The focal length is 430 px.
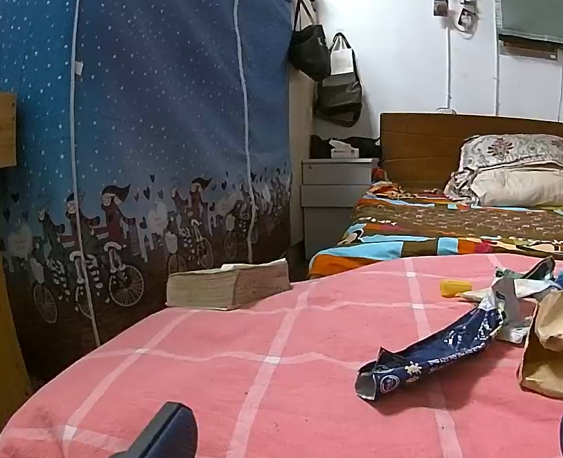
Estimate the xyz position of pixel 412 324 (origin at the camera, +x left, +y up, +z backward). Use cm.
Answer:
(-9.8, -7.2, -30.4)

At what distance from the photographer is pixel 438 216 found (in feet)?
5.603

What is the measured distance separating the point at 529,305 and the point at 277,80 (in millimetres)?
1751

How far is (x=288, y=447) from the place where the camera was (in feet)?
0.615

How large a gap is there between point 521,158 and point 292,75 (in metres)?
1.336

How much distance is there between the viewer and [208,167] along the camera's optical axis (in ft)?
4.073

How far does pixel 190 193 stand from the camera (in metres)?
1.148

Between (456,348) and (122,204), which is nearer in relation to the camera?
(456,348)

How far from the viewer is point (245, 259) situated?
151.4cm

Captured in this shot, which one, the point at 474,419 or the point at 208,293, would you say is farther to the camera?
the point at 208,293

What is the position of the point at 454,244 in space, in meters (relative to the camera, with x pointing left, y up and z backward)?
(-0.361, -0.028, -0.839)

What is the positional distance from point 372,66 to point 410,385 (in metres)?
2.834

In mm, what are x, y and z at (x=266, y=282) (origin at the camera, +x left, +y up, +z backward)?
(16, -57, -459)

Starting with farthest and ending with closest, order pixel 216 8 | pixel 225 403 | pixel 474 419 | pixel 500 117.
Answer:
pixel 500 117
pixel 216 8
pixel 225 403
pixel 474 419

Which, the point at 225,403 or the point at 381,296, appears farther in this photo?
the point at 381,296

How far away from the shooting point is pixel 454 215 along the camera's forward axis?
1753 mm

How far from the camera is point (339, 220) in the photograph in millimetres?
2454

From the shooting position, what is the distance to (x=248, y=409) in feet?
0.726

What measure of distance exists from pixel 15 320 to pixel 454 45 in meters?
2.849

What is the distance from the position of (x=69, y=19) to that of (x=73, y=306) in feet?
1.912

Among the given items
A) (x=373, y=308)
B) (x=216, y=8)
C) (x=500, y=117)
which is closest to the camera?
(x=373, y=308)

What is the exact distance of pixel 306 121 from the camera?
2.617 meters

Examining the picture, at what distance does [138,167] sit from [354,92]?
2.092 metres
